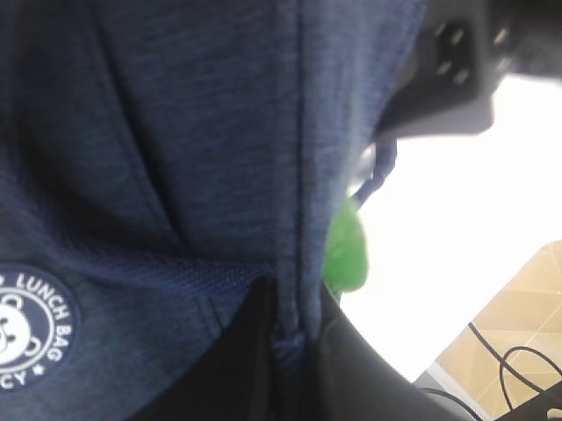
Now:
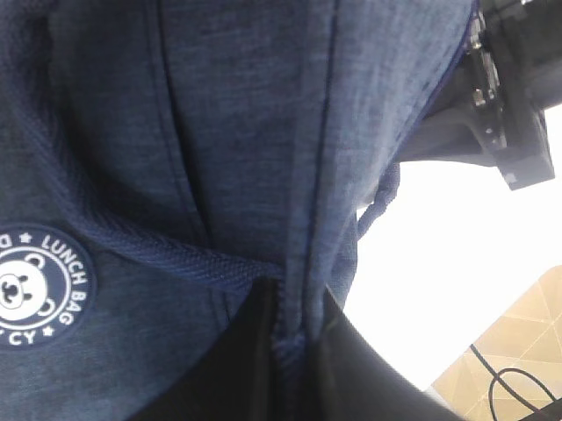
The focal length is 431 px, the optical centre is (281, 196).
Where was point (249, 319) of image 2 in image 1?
on the gripper
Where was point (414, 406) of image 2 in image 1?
on the gripper
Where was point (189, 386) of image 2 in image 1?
on the gripper
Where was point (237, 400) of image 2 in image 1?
on the gripper
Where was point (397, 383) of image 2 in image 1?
on the gripper
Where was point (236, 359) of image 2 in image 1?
on the gripper
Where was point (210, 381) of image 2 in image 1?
on the gripper
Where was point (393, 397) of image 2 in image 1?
on the gripper
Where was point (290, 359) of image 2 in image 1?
on the gripper
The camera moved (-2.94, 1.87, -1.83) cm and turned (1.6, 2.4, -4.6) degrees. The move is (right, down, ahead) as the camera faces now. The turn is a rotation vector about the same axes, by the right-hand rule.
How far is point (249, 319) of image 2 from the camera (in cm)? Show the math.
Match in image 1: it moves with the camera, so can't triangulate
Estimated depth ≈ 9.4 cm
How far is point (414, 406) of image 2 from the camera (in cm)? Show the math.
Match in image 1: it moves with the camera, so can't triangulate
Estimated depth ≈ 6.4 cm
